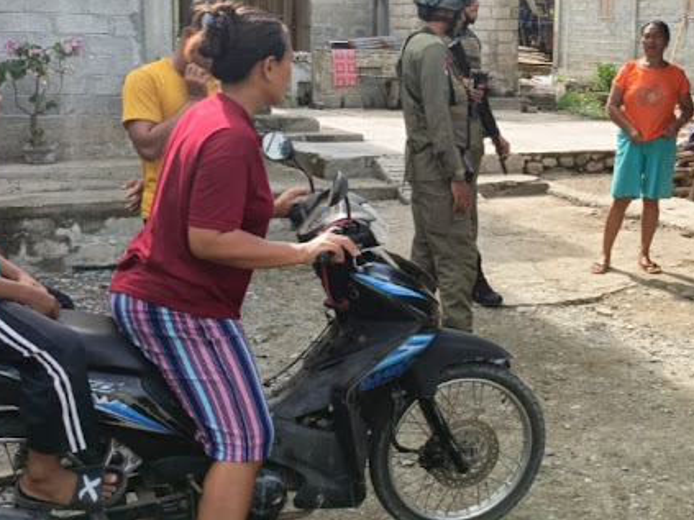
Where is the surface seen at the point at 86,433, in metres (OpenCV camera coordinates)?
(-0.69, 0.46, 2.71)

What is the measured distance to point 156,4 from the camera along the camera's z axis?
30.6 ft

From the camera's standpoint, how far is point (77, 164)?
9.09m

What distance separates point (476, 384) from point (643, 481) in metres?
0.91

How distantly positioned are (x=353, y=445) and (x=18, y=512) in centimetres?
99

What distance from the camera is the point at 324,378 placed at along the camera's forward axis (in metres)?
3.17

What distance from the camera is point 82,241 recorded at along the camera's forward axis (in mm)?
7090

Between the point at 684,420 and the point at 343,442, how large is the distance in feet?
6.70

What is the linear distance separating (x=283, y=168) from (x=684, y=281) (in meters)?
4.13

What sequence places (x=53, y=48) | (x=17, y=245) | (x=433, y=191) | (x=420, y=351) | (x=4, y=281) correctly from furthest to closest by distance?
1. (x=53, y=48)
2. (x=17, y=245)
3. (x=433, y=191)
4. (x=420, y=351)
5. (x=4, y=281)

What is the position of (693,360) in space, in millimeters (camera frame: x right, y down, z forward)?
(1796, 520, 5375)

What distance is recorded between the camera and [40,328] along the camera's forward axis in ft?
8.78

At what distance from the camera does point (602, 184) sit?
36.1 ft

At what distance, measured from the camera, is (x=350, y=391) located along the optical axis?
311 centimetres

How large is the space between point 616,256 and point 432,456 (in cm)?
464

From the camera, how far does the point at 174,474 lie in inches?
115

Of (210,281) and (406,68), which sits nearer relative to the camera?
(210,281)

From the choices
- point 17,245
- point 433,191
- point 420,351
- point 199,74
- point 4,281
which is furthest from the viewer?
point 17,245

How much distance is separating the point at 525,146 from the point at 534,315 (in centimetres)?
616

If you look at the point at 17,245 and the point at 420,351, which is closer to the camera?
the point at 420,351

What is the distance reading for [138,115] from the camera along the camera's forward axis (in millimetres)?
4299

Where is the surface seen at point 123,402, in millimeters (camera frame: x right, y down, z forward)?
(-614, 393, 2812)

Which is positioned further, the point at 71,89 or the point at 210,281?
the point at 71,89
